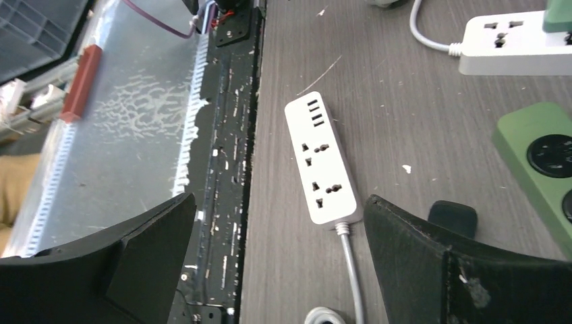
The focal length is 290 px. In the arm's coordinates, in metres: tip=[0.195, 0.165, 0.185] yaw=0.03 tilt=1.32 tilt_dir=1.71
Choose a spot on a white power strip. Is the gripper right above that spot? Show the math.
White power strip: pixel (509, 48)
Going straight down, the gripper lands at: (349, 246)
Offset right in the picture ~ 0.172 m
Offset up in the picture ~ 0.161 m
Picture right, in the arm's axes = (cos(yaw), sin(yaw)) = (cos(0.03), sin(0.03)) = (1.000, 0.030)
Picture up, in the arm's axes = (-sin(yaw), cos(yaw)) = (-0.030, 1.000)
Move = offset right * picture right + offset up * picture up = 0.172 * (1.000, 0.030) + 0.161 * (-0.030, 1.000) = (0.167, 0.166) m
Target = tip + move = (0.195, 0.165) + (0.167, 0.166) = (0.362, 0.331) m
Distance to move = sqrt(0.167**2 + 0.166**2) = 0.235 m
Lined up (within 0.02 m)? 0.235 >= 0.02, so no
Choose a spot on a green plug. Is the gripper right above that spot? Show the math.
Green plug: pixel (556, 23)
Going straight down, the gripper lands at: (349, 246)
Offset right in the picture ~ 0.204 m
Offset up in the picture ~ 0.166 m
Picture right, in the arm's axes = (cos(yaw), sin(yaw)) = (cos(0.03), sin(0.03)) = (1.000, 0.030)
Picture up, in the arm's axes = (-sin(yaw), cos(yaw)) = (-0.030, 1.000)
Move = offset right * picture right + offset up * picture up = 0.204 * (1.000, 0.030) + 0.166 * (-0.030, 1.000) = (0.199, 0.172) m
Target = tip + move = (0.195, 0.165) + (0.199, 0.172) = (0.394, 0.337) m
Distance to move = sqrt(0.199**2 + 0.172**2) = 0.263 m
Lined up (within 0.02 m)? 0.263 >= 0.02, so no
